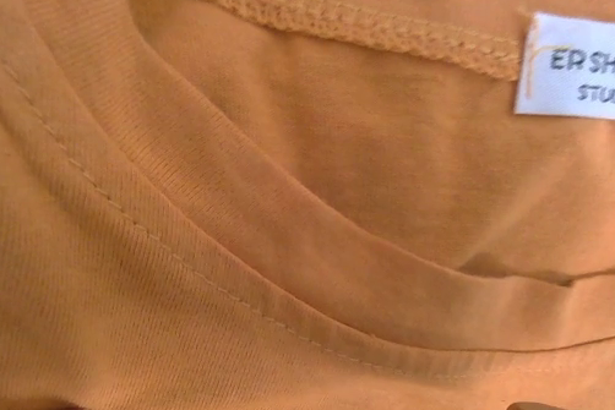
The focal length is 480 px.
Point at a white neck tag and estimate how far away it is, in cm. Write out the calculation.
Location: (586, 67)
Endpoints: (600, 118), (607, 24)
Size in the image = sqrt((607 - 600)^2 + (118 - 24)^2) = 94 px
Actual size ≈ 2.4 cm
Depth = focal length * actual size / size in the image = 480 * 2.4 / 94 = 12.3 cm
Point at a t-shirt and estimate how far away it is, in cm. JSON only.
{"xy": [235, 207], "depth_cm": 9.7}
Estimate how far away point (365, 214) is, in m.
0.113
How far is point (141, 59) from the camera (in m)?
0.084
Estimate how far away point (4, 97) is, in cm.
7.3
